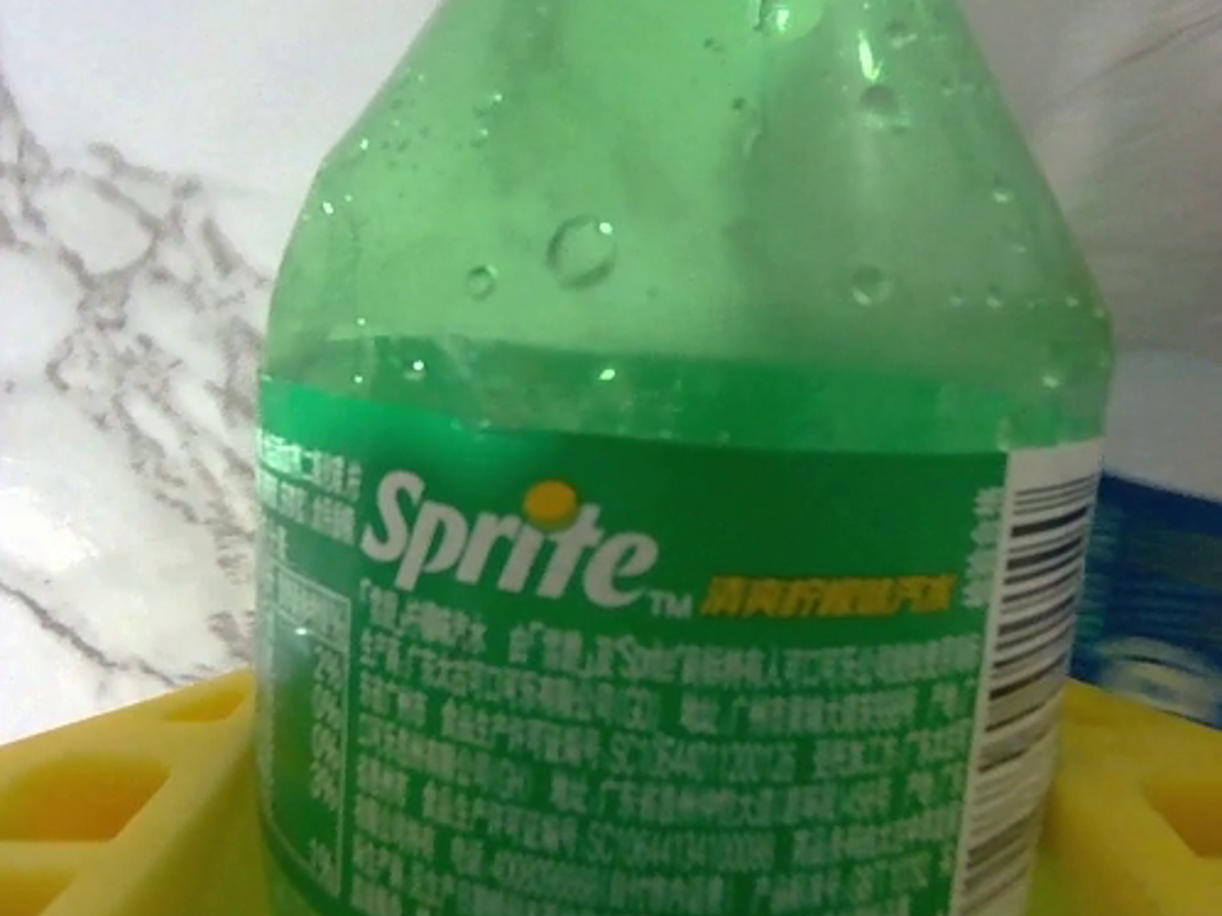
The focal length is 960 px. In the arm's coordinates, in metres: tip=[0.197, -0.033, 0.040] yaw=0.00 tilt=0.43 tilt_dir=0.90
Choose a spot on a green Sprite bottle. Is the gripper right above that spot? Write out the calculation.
Green Sprite bottle: pixel (672, 569)
Spot straight below the gripper: (640, 713)
Gap right in the picture ≈ -0.008 m (as if seen from straight overhead; perspective puts the point's pixel right of the landing spot)
Gap up in the picture ≈ 0.028 m
Picture right, in the arm's axes = (cos(yaw), sin(yaw)) = (cos(0.00), sin(0.00)) = (1.000, 0.000)
Picture up, in the arm's axes = (-sin(yaw), cos(yaw)) = (0.000, 1.000)
Move = gap right × picture right + gap up × picture up = -0.008 × (1.000, 0.000) + 0.028 × (0.000, 1.000) = (-0.008, 0.028) m
Goal = tip + move = (0.197, -0.033) + (-0.008, 0.028) = (0.189, -0.005) m
Distance to move = √((-0.008)² + 0.028²) = 0.029 m
Lined up (within 0.02 m)? 0.029 ≥ 0.02, so no
